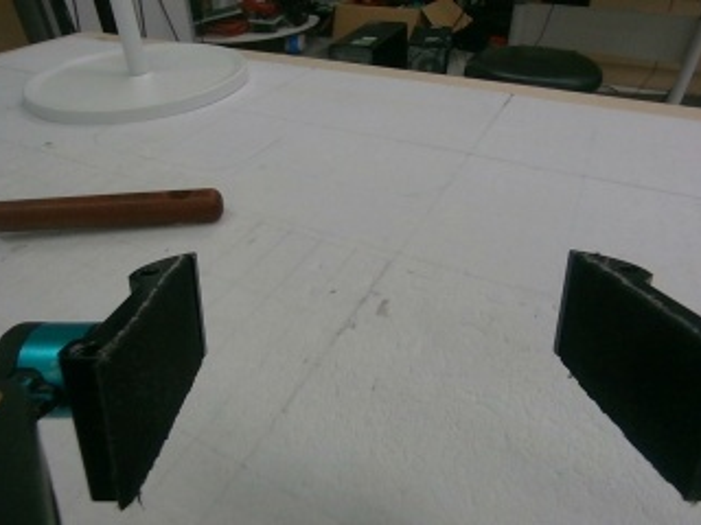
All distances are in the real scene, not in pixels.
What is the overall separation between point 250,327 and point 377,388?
61 mm

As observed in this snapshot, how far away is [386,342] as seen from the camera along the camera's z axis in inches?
7.67

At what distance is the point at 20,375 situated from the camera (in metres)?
0.068

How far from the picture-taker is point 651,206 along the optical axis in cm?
27.4

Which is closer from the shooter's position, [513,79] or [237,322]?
[237,322]

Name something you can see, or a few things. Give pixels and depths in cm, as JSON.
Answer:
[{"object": "brown handle", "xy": [101, 208], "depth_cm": 24.9}]

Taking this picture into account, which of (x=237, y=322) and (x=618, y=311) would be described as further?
(x=237, y=322)

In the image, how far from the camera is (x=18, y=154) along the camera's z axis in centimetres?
34.1

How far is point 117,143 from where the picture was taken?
1.154ft

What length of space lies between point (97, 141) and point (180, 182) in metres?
0.111

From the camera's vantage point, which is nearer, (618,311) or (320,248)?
(618,311)

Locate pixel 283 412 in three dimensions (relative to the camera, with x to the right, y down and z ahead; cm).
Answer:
(-2.4, 5.4, 16.9)

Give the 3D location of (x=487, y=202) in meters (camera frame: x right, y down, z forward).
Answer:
(0.078, -0.035, 0.278)

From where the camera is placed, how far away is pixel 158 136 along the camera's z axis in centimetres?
36.0

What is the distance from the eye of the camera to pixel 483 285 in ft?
0.727

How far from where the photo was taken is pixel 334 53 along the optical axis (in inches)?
66.27

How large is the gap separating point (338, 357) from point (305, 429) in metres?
0.034

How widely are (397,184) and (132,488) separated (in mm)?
249
